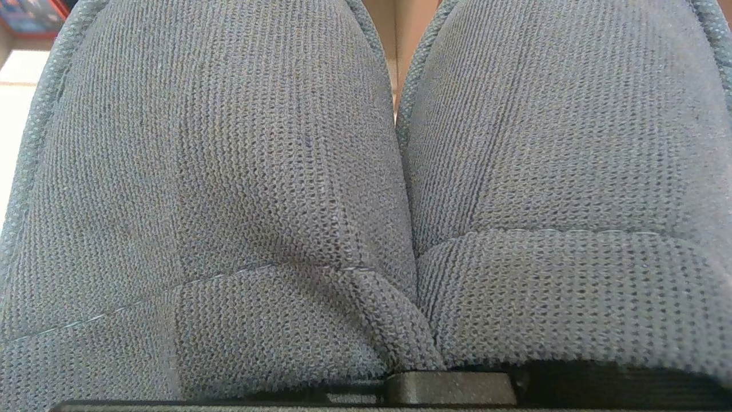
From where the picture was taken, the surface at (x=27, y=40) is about 73.5 cm away.
